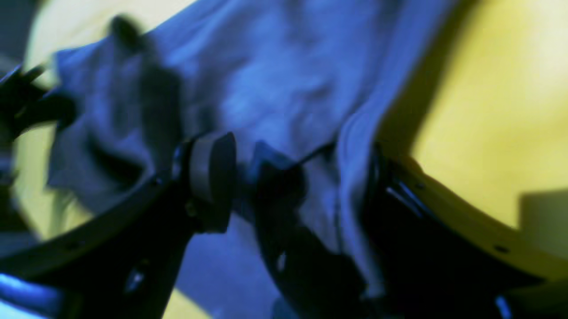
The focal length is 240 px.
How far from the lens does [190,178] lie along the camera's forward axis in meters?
0.085
